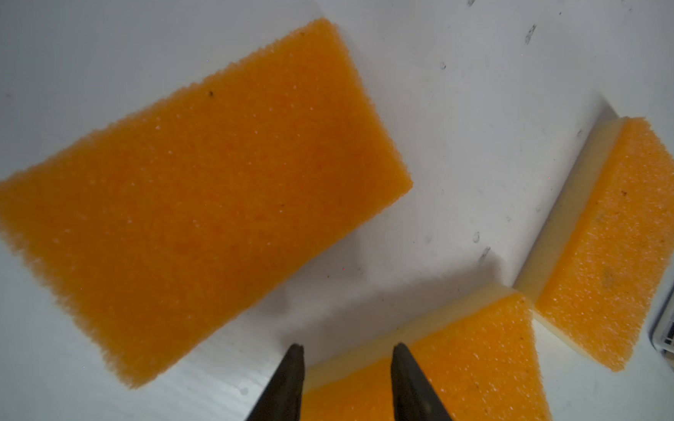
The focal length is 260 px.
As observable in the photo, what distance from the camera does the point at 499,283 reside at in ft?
0.46

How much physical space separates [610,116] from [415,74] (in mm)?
138

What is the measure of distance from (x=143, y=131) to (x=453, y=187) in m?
0.13

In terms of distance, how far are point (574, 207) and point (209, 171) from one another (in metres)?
0.18

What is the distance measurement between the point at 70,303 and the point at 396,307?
119 mm

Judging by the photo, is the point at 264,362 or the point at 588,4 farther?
the point at 588,4

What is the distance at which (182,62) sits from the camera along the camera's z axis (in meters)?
0.10

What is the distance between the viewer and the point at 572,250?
127mm

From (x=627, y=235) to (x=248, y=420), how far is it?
0.647 feet

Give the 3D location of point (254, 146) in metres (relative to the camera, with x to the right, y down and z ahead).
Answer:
(-0.028, -0.020, 0.089)

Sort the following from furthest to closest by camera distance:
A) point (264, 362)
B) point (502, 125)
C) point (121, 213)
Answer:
point (502, 125) > point (264, 362) > point (121, 213)

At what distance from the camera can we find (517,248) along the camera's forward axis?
14.2 cm

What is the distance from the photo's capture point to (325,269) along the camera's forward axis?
0.385 ft

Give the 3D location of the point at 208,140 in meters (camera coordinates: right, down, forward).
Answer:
(-0.041, -0.021, 0.085)

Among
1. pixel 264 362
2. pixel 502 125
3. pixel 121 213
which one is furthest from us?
pixel 502 125

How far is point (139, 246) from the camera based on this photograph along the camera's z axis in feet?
0.27

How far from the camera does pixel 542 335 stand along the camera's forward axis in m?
0.15

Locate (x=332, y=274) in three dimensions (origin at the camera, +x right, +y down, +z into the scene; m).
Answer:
(-0.002, 0.027, 0.118)

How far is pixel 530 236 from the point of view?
14.4 cm

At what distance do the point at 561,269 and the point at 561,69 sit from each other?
10.7 cm

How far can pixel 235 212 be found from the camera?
0.09m

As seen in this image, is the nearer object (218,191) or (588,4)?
(218,191)

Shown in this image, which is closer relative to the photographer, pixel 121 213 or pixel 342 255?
pixel 121 213
